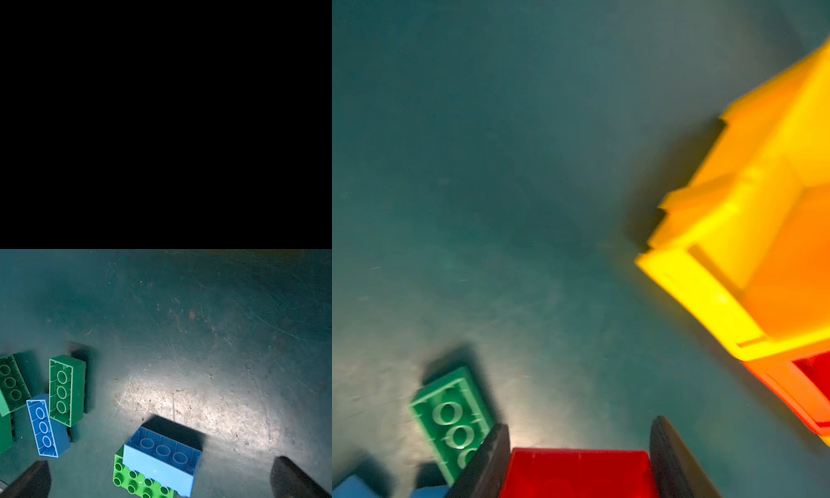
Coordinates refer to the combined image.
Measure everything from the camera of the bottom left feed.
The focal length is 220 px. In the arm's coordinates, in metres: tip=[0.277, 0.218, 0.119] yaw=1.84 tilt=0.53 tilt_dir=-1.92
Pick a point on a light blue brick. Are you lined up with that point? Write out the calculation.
Light blue brick: at (161, 463)
Spot straight below the gripper: (202, 390)
Gap right in the image ~ -0.025 m
Gap up in the image ~ -0.052 m
Image right, in the arm's axes = (cos(yaw), sin(yaw)) = (cos(1.84), sin(1.84)) = (-0.266, 0.964)
Image up, in the arm's axes = (-sin(yaw), cos(yaw)) = (-0.964, -0.266)
Move = gap right * image right + gap up * image up = -0.025 * (-0.266, 0.964) + (-0.052) * (-0.964, -0.266) = (0.057, -0.010) m
Target = tip + move = (0.277, 0.218) + (0.057, -0.010) = (0.334, 0.208) m
Length of the move = sqrt(0.057**2 + (-0.010)**2) = 0.058 m
Lined up (within 0.02 m)? 0.058 >= 0.02, so no
